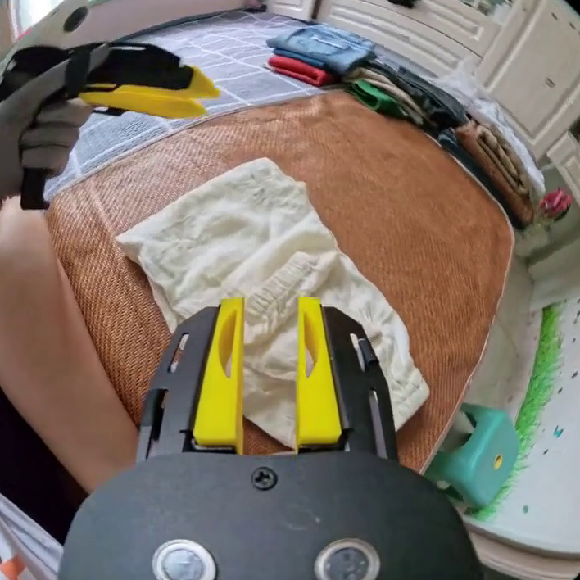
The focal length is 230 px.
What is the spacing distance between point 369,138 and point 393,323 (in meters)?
0.420

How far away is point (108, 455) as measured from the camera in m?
0.122

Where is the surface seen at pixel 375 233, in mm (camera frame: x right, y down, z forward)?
(125, -84, 319)

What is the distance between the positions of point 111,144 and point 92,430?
0.454 meters

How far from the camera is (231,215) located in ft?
0.909

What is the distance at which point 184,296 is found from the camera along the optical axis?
0.713 ft

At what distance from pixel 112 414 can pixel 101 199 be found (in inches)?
11.37

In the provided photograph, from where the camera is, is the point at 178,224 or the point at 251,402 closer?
the point at 251,402

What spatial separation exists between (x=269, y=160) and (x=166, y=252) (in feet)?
0.638

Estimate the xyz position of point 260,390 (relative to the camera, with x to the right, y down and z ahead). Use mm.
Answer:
(-28, 96, 207)

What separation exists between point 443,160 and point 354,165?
0.330 metres

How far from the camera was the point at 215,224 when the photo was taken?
26.8 centimetres

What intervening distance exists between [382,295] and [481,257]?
292 millimetres

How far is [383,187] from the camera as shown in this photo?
0.368 m

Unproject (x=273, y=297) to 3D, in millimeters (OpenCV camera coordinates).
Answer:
(-18, 8, 245)

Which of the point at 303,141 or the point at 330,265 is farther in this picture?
the point at 303,141

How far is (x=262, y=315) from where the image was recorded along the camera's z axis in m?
0.234

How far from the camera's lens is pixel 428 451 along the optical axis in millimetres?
217

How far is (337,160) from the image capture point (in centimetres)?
36.9

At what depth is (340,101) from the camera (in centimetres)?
47.6

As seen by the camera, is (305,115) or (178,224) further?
(305,115)

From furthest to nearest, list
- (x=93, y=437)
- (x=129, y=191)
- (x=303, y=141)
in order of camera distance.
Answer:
1. (x=303, y=141)
2. (x=129, y=191)
3. (x=93, y=437)

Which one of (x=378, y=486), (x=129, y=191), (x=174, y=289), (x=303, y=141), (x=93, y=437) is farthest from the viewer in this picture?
(x=303, y=141)
